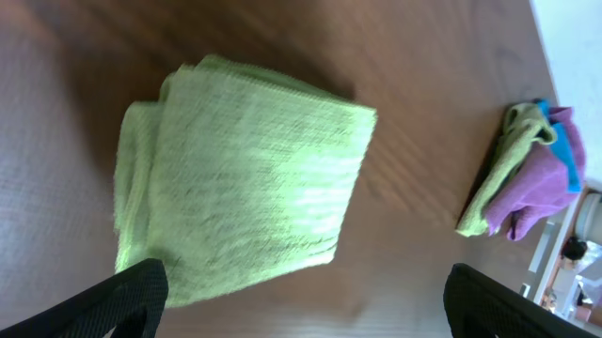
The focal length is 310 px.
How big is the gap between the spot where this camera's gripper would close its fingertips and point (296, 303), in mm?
203

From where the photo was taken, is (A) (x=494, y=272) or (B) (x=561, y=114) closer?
(B) (x=561, y=114)

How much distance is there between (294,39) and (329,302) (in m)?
0.249

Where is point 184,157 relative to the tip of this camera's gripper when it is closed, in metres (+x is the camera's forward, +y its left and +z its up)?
(0.037, 0.051, 0.039)

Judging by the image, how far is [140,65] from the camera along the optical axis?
0.504ft

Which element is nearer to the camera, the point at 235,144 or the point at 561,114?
the point at 235,144

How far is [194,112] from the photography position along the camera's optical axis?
0.130 metres

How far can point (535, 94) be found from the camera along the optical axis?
544 mm

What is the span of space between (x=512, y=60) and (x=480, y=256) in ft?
1.155

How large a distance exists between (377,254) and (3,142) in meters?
0.320

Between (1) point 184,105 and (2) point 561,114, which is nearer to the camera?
(1) point 184,105

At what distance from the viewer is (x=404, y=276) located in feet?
1.311

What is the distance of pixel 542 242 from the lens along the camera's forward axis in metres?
1.055

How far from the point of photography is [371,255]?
1.102ft

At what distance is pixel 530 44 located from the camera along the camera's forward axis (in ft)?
1.552

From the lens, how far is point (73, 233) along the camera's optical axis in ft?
0.506

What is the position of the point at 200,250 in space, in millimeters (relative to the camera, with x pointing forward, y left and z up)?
(147, 49, -39)

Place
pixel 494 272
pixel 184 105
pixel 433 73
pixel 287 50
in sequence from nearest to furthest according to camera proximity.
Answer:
pixel 184 105 → pixel 287 50 → pixel 433 73 → pixel 494 272

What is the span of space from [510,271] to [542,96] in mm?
442

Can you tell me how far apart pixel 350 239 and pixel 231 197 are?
180 millimetres

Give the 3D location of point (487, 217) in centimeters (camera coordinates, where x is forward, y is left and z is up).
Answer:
(43.0, -26.1, -6.8)

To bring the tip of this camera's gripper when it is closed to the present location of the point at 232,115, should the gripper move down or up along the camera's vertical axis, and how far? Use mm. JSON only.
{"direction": "up", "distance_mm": 59}

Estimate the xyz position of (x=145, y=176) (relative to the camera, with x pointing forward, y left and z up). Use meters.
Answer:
(0.136, 0.071, -0.003)

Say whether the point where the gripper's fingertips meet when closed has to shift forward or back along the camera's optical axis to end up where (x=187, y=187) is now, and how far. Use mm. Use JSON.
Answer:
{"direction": "forward", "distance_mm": 41}

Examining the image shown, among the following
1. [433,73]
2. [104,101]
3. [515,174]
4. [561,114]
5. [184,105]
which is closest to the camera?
[184,105]

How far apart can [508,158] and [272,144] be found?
1.351 ft

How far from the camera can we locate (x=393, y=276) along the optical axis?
379 mm
